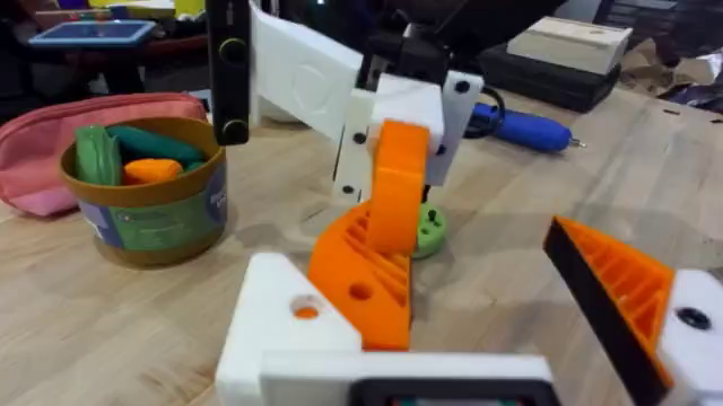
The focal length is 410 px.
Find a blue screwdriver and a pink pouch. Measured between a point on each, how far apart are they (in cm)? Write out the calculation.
Blue screwdriver: at (533, 131), depth ~ 59.5 cm
Pink pouch: at (38, 134), depth ~ 43.3 cm
Gap across the image ~ 59.1 cm
Depth gap = 59.5 - 43.3 = 16.2 cm
Total distance = sqrt(gap across the image**2 + depth gap**2) = sqrt(59.1**2 + 16.2**2) = 61.3 cm
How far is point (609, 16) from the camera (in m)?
1.582
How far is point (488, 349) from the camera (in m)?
0.335
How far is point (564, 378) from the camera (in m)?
0.317
